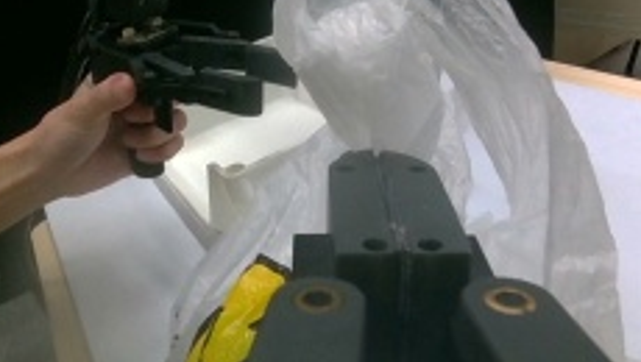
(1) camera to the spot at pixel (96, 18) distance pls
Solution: about 39.8 cm
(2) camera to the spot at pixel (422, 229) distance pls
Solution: about 8.8 cm
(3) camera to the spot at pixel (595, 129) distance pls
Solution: about 52.2 cm
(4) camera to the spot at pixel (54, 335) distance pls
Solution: about 48.4 cm
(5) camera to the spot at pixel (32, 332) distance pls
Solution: about 159.3 cm
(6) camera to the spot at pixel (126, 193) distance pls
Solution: about 63.5 cm
